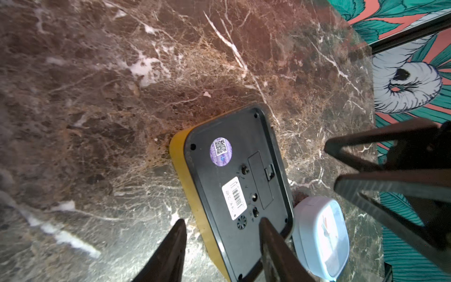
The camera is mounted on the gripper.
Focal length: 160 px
Would you say the closed battery lid is left or right of the gripper? right
Left of the end effector or right of it, where's the white barcode label? right
What's the distance between the gripper's fingertips and the round purple sticker (inches)? Digits only. 2.3
What is the depth gap between the gripper fingertips and the closed battery lid, along the approach direction only (inches)? Digits only. 2.5
